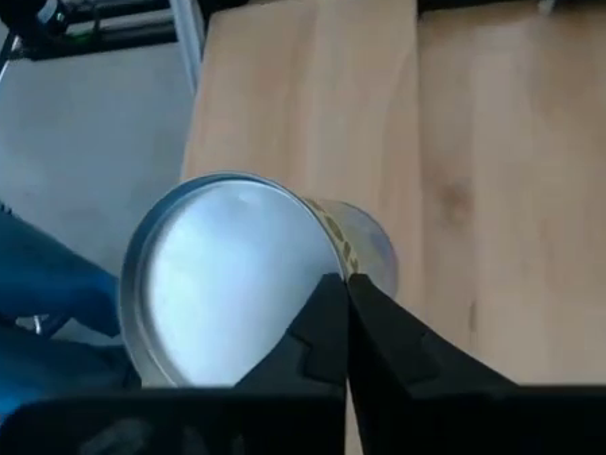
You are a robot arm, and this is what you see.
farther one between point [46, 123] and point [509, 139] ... Point [46, 123]
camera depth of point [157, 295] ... 0.13 meters
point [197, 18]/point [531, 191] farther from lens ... Point [197, 18]
